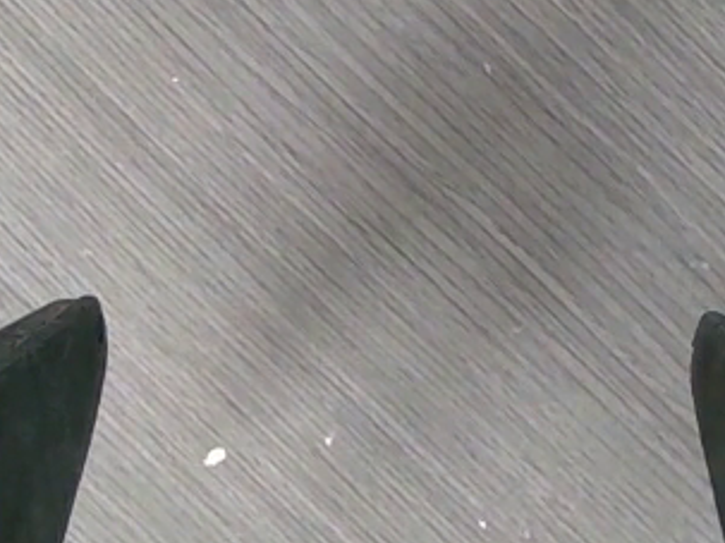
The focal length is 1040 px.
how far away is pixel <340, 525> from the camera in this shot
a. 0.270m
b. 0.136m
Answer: a
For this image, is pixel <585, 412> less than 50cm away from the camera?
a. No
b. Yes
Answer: b
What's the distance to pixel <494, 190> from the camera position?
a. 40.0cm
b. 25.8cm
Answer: b
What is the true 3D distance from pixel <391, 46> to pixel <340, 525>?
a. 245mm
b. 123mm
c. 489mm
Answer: b
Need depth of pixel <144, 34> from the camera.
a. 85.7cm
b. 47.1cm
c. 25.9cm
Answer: c
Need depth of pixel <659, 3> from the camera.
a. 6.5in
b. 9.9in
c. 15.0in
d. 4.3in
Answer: b
